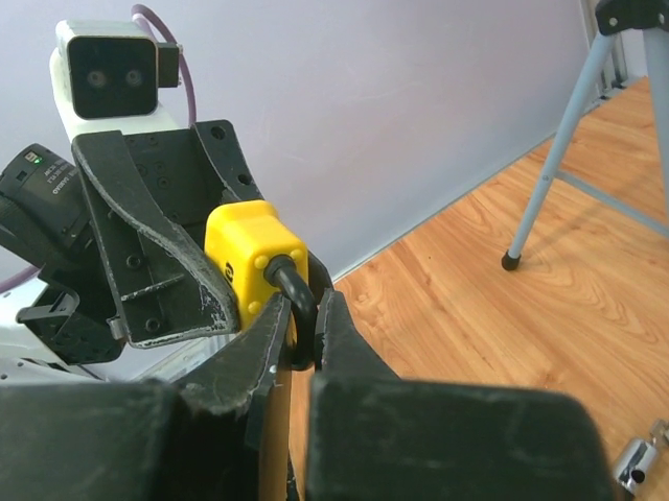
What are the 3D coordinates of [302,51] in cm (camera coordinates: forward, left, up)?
(61.3, 4.4, 27.4)

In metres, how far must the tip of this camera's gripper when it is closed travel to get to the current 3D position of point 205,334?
0.046

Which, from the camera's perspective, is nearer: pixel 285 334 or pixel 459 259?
pixel 285 334

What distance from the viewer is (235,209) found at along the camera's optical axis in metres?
0.157

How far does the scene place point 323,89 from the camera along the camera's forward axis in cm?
64.5

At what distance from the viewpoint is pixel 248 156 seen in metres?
0.662

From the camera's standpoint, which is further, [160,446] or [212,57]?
[212,57]

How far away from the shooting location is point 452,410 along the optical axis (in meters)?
0.033

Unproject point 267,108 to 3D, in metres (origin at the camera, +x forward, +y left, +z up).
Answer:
(0.637, 0.097, 0.204)

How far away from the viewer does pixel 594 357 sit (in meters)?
0.436

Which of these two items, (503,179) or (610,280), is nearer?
(610,280)

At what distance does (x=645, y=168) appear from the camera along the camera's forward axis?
0.564 m

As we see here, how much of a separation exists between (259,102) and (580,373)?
1.675 ft

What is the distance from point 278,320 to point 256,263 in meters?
0.034

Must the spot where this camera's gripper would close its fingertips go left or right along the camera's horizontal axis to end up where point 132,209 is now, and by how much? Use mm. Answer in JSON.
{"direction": "left", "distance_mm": 71}

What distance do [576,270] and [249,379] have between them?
0.521 metres

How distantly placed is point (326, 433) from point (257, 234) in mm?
119

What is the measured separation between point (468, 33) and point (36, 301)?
649mm

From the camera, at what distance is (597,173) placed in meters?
0.597

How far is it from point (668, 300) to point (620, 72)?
46.6 cm

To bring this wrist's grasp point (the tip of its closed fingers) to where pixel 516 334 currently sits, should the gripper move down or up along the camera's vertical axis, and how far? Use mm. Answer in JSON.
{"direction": "down", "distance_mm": 74}

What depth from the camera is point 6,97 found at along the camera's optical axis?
0.541 metres

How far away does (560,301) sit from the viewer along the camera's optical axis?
1.627 feet

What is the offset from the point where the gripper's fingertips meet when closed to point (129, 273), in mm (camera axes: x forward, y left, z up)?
(45, 79, 7)

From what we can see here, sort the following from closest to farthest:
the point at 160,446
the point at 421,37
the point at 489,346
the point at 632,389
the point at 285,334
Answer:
the point at 160,446, the point at 285,334, the point at 632,389, the point at 489,346, the point at 421,37

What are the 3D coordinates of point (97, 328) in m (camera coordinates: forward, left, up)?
(0.302, 0.164, -0.054)

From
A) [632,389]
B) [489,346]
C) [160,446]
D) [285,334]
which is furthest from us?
[489,346]
